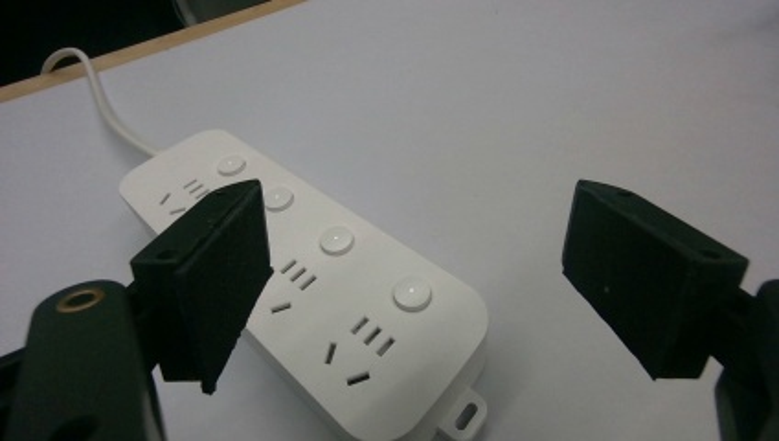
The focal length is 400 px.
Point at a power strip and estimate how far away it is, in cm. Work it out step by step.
Location: (366, 326)
Edges: (258, 346), (380, 231)
Apparent size = √((380 - 258)² + (346 - 231)²) = 168 px
Real size ≈ 6.8 cm
Depth = focal length · real size / apparent size = 400 · 6.8 / 168 = 16.2 cm
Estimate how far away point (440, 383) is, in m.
0.133
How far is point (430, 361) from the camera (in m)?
0.138
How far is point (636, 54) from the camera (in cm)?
32.3
